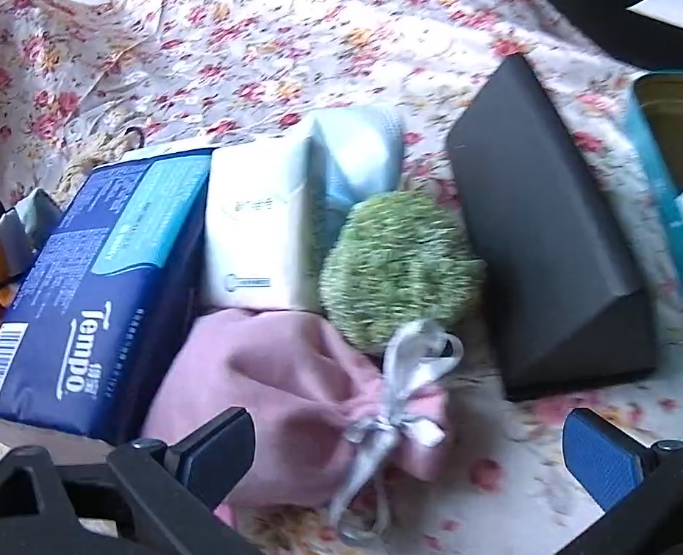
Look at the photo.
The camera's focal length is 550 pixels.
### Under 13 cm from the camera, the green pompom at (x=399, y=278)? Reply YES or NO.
NO

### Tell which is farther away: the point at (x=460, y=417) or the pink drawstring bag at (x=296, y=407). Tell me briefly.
The more distant is the point at (x=460, y=417).

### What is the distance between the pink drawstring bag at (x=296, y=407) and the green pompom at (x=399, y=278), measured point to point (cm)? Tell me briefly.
Close to 6 cm.

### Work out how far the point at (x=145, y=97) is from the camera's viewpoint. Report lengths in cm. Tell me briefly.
45 cm or so.

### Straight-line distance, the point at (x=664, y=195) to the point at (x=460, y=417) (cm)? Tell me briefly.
They're about 16 cm apart.

